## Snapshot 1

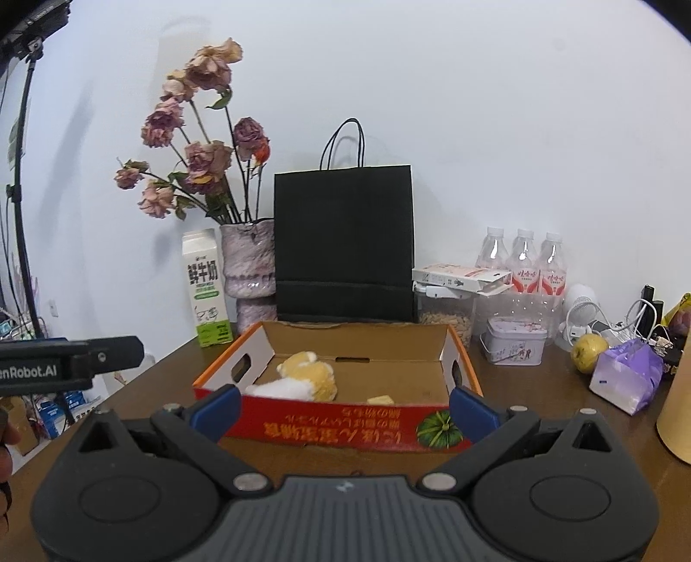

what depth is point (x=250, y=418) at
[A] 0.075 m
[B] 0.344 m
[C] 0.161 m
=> B
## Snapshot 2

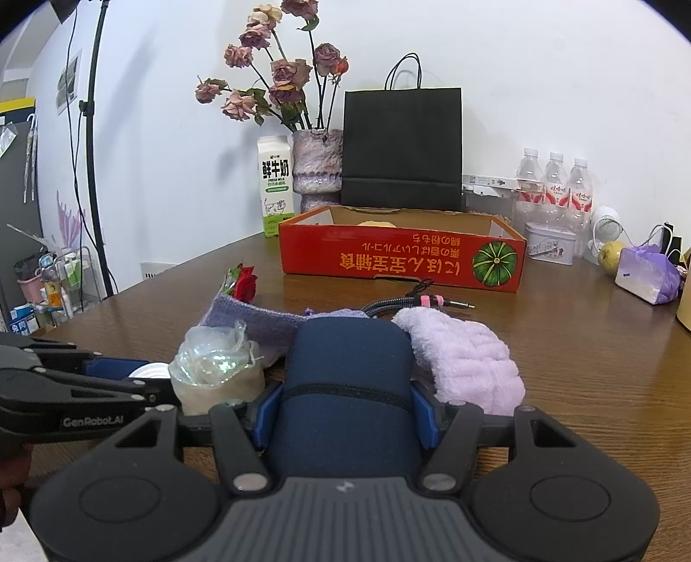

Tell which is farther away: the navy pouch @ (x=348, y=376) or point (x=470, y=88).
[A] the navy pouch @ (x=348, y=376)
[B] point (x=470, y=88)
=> B
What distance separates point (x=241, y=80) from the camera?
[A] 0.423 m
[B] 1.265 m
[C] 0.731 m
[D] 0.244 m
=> C
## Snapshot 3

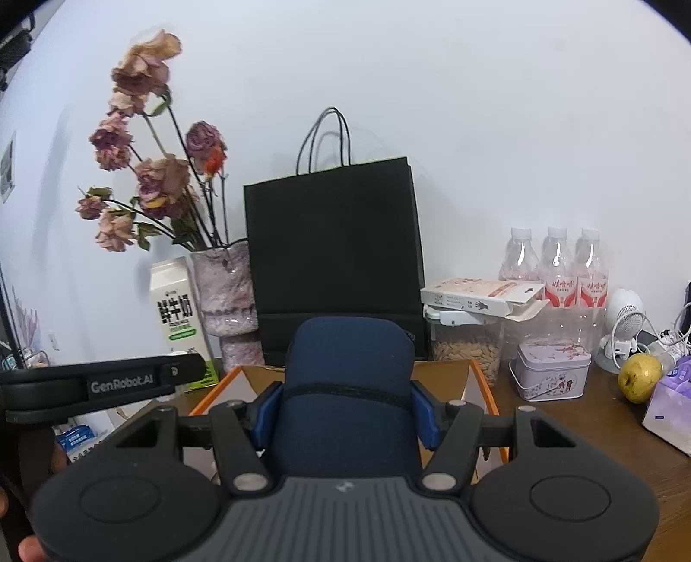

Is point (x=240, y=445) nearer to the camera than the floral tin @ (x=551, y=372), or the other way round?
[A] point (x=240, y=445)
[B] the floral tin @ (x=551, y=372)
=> A
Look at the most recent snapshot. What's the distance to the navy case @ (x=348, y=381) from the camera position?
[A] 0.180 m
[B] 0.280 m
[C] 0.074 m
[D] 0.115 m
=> D
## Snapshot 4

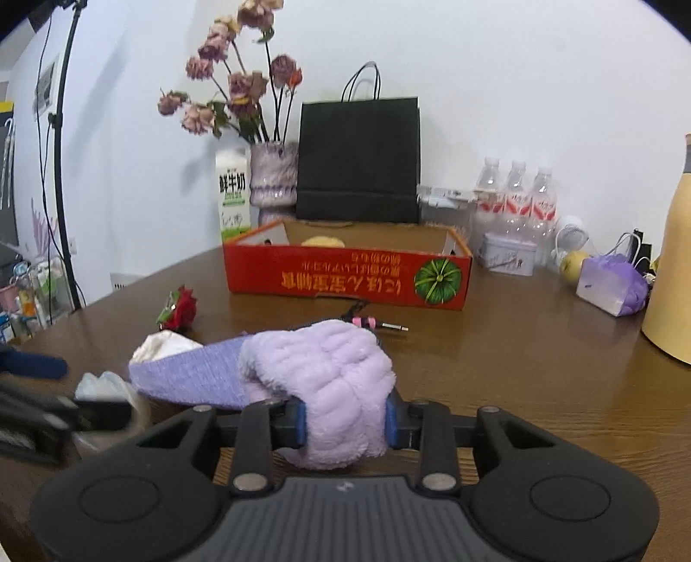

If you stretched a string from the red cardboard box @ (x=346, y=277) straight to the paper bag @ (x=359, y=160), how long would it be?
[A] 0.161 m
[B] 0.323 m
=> B
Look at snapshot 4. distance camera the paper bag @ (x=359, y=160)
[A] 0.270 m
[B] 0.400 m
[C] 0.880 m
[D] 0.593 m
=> D
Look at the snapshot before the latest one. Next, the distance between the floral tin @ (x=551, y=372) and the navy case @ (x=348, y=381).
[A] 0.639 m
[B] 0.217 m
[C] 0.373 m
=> C
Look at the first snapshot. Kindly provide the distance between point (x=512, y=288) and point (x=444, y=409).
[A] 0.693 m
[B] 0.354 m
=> B
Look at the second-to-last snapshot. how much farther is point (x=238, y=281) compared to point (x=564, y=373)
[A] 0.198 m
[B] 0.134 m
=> B
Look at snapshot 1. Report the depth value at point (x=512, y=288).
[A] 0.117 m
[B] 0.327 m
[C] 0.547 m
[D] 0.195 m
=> C
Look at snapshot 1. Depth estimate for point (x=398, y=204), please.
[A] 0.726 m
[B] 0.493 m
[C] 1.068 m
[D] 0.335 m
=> B
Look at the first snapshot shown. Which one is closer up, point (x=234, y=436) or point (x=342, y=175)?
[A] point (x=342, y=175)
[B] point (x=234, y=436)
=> B
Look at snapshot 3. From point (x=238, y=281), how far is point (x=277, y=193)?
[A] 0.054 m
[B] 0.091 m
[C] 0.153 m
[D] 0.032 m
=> C
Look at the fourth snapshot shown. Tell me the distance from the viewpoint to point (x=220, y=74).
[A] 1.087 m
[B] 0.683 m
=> B
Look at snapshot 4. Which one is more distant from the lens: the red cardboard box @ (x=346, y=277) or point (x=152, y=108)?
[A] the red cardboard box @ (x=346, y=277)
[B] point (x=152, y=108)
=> B
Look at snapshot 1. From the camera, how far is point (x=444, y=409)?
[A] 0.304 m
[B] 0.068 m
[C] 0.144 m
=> A
